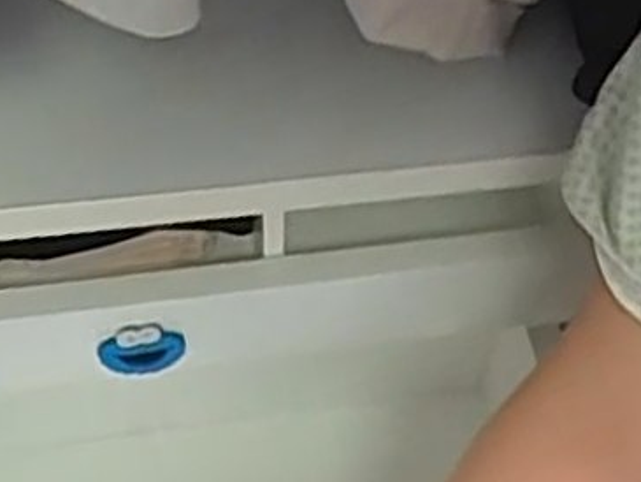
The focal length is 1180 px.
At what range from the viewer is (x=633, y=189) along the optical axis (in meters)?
0.351

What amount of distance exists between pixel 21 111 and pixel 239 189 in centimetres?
9.3

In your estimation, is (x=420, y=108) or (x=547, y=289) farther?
(x=547, y=289)

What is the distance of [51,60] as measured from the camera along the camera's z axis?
453 mm

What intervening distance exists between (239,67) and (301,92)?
2.8 cm

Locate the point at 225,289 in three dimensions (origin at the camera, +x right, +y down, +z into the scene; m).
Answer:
(-0.041, 0.021, 0.515)

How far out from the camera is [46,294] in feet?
1.675

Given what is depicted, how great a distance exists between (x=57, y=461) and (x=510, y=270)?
33.6 cm

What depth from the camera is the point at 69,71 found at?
1.501 feet

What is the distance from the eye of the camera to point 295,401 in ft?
2.349

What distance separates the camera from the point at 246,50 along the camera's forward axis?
482 millimetres

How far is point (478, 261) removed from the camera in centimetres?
53.8

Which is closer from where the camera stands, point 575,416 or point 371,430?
point 575,416

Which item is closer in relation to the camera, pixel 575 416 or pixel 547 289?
pixel 575 416

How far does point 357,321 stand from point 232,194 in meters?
0.125

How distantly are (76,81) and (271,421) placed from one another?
0.323 meters

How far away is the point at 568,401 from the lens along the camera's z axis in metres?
0.413

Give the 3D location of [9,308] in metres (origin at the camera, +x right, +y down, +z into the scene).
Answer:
(-0.133, 0.029, 0.503)

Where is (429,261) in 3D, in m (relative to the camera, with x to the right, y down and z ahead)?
(0.049, 0.009, 0.530)

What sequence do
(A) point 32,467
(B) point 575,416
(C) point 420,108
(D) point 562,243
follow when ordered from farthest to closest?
(A) point 32,467 → (D) point 562,243 → (C) point 420,108 → (B) point 575,416

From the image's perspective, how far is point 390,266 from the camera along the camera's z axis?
0.526m

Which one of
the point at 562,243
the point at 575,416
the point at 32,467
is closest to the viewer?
the point at 575,416

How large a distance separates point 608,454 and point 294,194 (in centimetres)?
14.9
